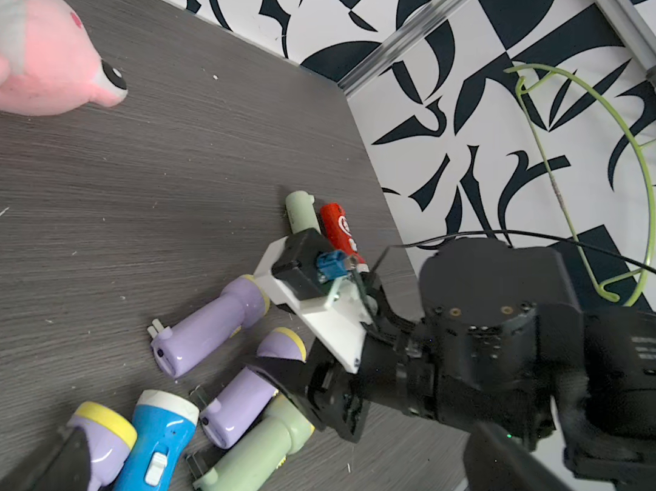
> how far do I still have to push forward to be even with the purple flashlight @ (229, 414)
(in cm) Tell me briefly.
The purple flashlight @ (229, 414): 17.8 cm.
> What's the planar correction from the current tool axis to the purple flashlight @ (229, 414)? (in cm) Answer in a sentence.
To center the purple flashlight @ (229, 414) on the tool axis, the gripper moves 3.5 cm left and 20.8 cm down.
